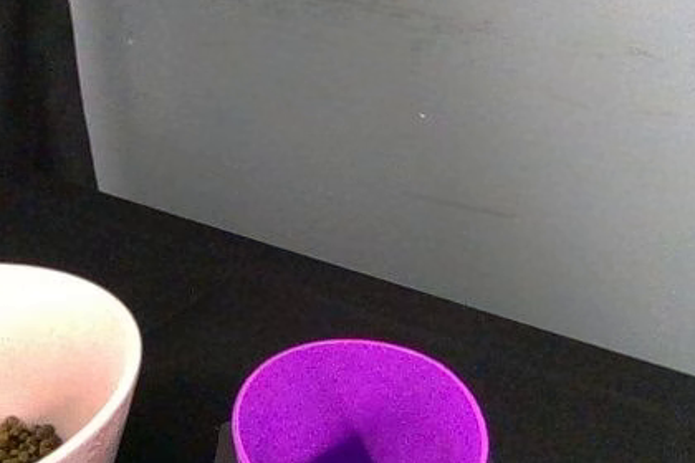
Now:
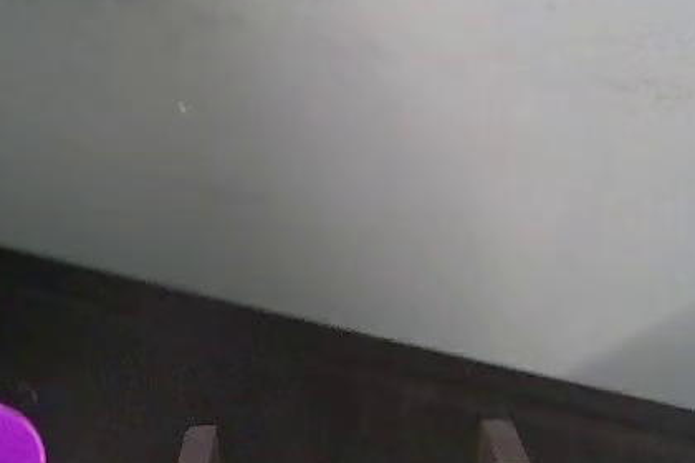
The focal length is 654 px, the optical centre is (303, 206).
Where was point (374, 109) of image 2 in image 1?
[637, 117]
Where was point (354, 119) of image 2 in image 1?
[612, 128]
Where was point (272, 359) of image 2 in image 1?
[559, 377]
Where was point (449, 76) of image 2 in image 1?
out of view
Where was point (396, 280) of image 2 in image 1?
[649, 305]
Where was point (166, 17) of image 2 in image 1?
[411, 23]
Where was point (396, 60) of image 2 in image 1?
[667, 63]
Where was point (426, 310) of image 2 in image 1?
[683, 342]
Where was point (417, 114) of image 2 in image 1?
[690, 123]
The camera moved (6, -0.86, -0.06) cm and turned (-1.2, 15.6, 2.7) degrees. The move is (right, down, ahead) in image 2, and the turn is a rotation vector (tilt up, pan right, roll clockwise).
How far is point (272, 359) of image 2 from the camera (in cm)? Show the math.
In image 1: (559, 377)
Lens distortion: small
Without the rotation = (559, 377) rotated by (1.2, -15.6, -2.7) degrees = (375, 344)
Shift in x = 375 - 272 = 103 px
Pixels from centre = 375 - 303 = 72 px
Depth = (focal length × move right - pixels from centre × move ahead) / shift = (654 × 6 - 72 × (-0.06)) / 103 = (3924 - (-4.32)) / 103 = 3928.32 / 103 = 38.1 cm
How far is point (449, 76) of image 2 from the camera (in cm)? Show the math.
In image 1: out of view, so can't triangulate
Depth ≈ 63.4 cm
